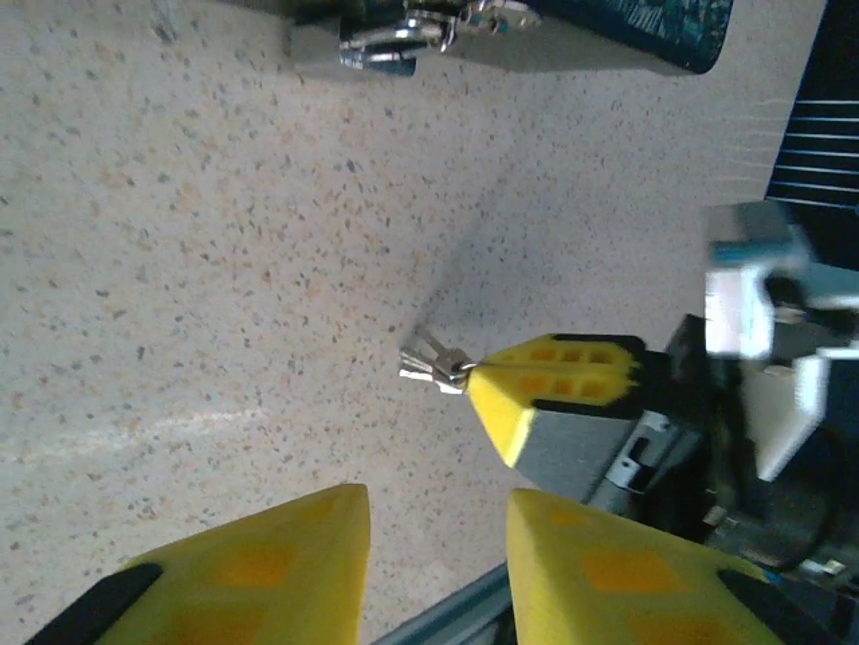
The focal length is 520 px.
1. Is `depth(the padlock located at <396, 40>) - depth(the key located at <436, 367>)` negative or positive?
negative
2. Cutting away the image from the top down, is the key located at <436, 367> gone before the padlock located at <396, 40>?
no
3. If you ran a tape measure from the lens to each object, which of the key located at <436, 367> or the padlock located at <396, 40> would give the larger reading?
the key
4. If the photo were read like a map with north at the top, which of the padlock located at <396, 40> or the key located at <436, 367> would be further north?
the padlock
